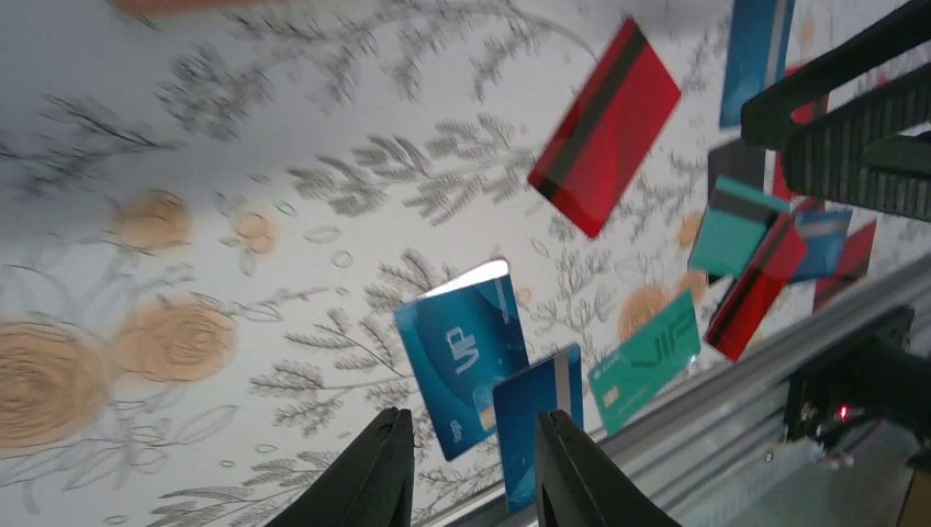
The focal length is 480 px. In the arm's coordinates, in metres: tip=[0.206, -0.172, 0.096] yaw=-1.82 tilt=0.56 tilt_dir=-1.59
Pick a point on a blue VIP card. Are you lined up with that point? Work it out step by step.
Blue VIP card: pixel (457, 324)
Going straight down, the gripper lands at: (342, 292)
Error right in the image ≈ 0.046 m
Error up in the image ≈ -0.024 m
Image right, in the arm's axes = (cos(yaw), sin(yaw)) = (cos(-1.82), sin(-1.82)) = (-0.247, -0.969)
Image up, in the arm's axes = (-sin(yaw), cos(yaw)) = (0.969, -0.247)
Move = error right × image right + error up × image up = 0.046 × (-0.247, -0.969) + (-0.024) × (0.969, -0.247) = (-0.035, -0.039) m
Goal = tip + move = (0.206, -0.172) + (-0.035, -0.039) = (0.171, -0.211) m
Length of the move = √((-0.035)² + (-0.039)²) = 0.052 m
Lined up (within 0.02 m)? 0.052 ≥ 0.02, so no
